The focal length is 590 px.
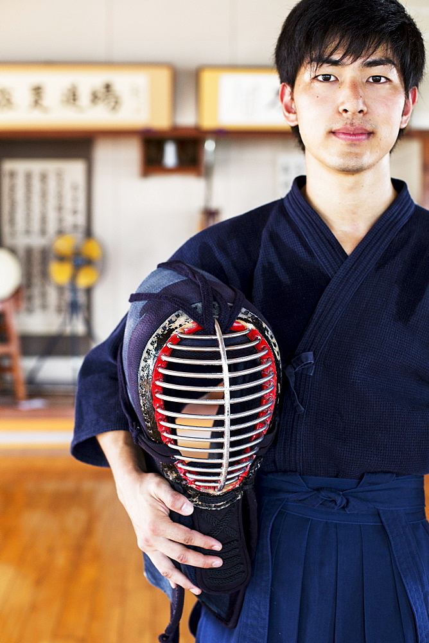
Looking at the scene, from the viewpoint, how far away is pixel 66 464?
160 inches

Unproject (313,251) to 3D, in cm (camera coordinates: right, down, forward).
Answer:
(19, -14, 115)

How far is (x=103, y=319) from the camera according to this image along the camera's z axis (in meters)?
4.92

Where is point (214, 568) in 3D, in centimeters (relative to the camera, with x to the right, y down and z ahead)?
(0, 41, 98)

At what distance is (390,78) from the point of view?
3.44ft

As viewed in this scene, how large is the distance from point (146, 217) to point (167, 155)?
0.52 meters

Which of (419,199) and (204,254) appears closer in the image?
(204,254)

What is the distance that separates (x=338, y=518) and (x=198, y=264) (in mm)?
544

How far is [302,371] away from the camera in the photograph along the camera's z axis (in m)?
1.07

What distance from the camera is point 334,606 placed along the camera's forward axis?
103 centimetres

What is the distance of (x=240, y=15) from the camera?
464cm

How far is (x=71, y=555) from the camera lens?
9.46 ft

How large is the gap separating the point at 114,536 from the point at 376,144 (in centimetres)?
259

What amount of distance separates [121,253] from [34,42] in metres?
1.75

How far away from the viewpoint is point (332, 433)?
1062 mm

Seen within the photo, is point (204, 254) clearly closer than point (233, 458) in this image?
No

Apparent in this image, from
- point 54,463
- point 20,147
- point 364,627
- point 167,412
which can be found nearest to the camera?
point 167,412

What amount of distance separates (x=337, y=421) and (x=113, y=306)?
402cm

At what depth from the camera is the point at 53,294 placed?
493 cm

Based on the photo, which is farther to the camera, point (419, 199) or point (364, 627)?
point (419, 199)

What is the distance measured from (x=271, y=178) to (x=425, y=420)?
4004mm

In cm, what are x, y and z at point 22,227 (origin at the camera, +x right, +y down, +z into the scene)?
(-159, -77, 490)

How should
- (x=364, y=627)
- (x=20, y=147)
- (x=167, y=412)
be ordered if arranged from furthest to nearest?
(x=20, y=147), (x=364, y=627), (x=167, y=412)
